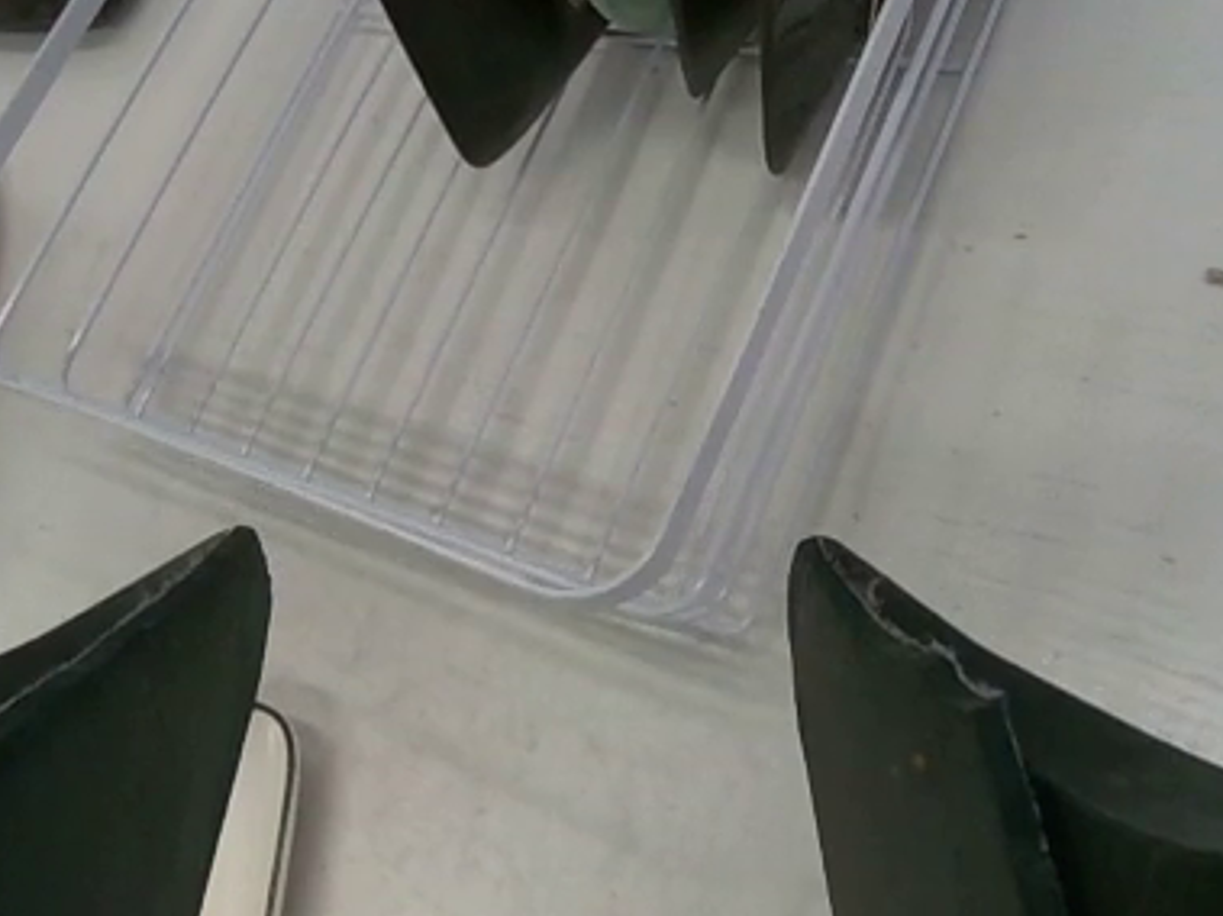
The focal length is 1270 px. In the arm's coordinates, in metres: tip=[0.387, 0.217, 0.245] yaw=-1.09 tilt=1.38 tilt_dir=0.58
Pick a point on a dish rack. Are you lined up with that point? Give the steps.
Dish rack: pixel (566, 366)
Where the gripper would land, going straight down: (933, 836)
Offset right in the image ≈ -0.104 m
Offset up in the image ≈ 0.161 m
Image right, in the arm's axes = (cos(yaw), sin(yaw)) = (cos(-1.09), sin(-1.09)) = (0.462, -0.887)
Image up, in the arm's axes = (-sin(yaw), cos(yaw)) = (0.887, 0.462)
Move = offset right × image right + offset up × image up = -0.104 × (0.462, -0.887) + 0.161 × (0.887, 0.462) = (0.095, 0.167) m
New position = tip + move = (0.387, 0.217) + (0.095, 0.167) = (0.482, 0.384) m
Distance to move = √(0.095² + 0.167²) = 0.192 m
Lined up (within 0.02 m)? 0.192 ≥ 0.02, so no
